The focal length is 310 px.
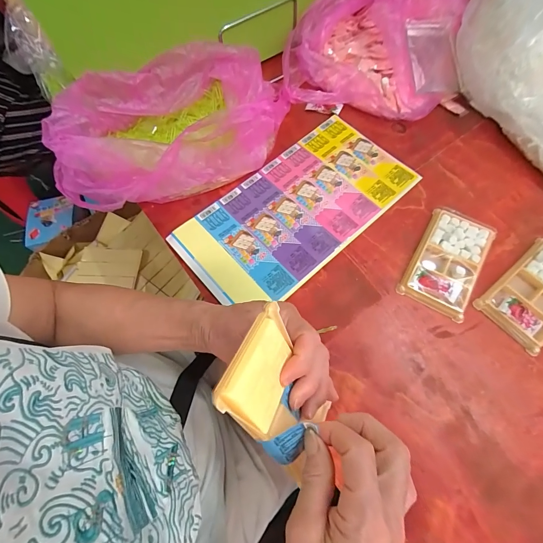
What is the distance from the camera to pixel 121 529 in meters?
0.198

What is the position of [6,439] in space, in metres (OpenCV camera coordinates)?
(-0.145, 0.092, 0.168)

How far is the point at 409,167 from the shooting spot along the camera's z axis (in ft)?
1.518

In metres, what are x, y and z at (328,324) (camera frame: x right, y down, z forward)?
(0.069, 0.064, 0.373)

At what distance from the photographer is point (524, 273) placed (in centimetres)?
38.0

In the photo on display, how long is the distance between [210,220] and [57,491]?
1.077 ft

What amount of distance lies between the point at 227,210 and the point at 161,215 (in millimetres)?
98

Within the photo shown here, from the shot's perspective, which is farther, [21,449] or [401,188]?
[401,188]

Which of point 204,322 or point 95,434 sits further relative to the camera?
point 204,322

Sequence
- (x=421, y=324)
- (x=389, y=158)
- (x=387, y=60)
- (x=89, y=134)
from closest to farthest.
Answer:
(x=421, y=324) → (x=89, y=134) → (x=389, y=158) → (x=387, y=60)

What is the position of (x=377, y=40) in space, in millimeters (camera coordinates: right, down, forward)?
(185, -405, 538)

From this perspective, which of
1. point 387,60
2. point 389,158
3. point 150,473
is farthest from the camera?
point 387,60

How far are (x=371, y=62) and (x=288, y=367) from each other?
21.63 inches

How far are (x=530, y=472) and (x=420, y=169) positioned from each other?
0.385 m

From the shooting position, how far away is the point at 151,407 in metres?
0.307

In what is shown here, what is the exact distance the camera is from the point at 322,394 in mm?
251

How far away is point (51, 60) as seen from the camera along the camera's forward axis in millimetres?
455

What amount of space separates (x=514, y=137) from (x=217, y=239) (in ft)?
1.496

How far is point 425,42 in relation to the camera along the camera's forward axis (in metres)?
0.552

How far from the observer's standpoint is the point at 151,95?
1.574 ft

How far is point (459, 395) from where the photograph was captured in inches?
13.16

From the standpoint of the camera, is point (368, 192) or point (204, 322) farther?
point (368, 192)

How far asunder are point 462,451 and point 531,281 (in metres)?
0.220
